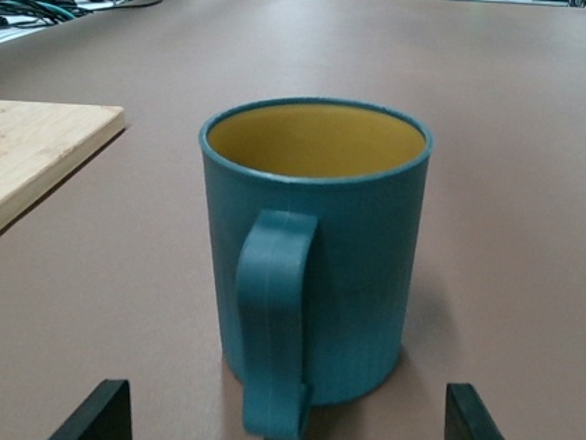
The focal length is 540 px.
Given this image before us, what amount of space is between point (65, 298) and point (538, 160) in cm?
33.9

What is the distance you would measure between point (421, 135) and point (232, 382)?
0.117 meters

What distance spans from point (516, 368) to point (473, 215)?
0.423 feet

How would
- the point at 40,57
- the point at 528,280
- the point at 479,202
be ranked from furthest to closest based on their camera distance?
the point at 40,57 > the point at 479,202 > the point at 528,280

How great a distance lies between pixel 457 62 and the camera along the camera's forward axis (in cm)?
69.2

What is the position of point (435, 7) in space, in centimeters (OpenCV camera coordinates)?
(31.9, -47.7, 115.7)

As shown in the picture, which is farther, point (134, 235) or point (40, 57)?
point (40, 57)

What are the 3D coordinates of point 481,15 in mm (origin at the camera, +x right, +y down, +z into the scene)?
(394, -426, 1069)

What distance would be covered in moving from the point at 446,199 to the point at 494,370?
0.494 ft

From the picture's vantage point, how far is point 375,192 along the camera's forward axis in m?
0.151

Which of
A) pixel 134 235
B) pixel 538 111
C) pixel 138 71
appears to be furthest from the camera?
pixel 138 71

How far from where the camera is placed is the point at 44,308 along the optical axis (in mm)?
250

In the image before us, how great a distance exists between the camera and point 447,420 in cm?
14.6

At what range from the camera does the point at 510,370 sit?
0.214 metres

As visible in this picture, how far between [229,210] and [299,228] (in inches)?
1.02

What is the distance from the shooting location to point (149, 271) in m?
0.275

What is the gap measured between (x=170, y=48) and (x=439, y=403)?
2.097 feet

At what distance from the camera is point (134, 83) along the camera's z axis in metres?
0.573

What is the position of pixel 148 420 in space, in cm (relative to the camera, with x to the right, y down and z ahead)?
(-5.1, 7.1, 19.6)

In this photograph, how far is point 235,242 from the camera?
0.166m

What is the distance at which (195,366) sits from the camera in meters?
0.218

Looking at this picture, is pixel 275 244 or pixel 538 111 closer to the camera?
pixel 275 244

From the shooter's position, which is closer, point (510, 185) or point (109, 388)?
point (109, 388)
